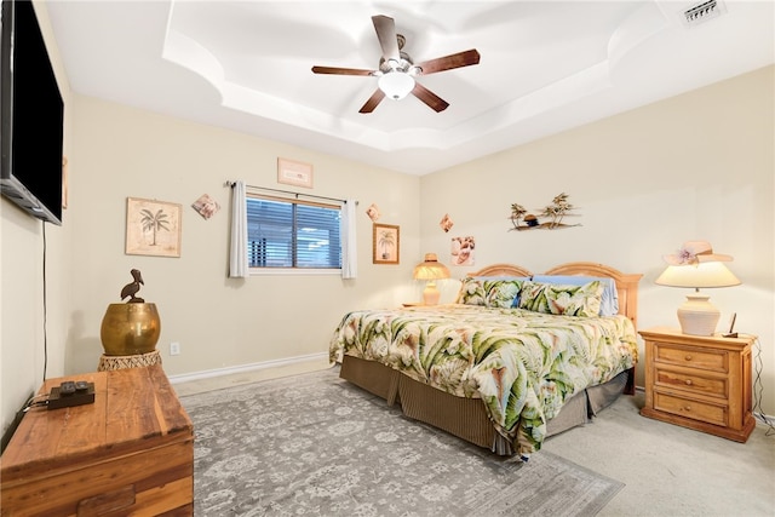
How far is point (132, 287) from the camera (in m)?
2.768
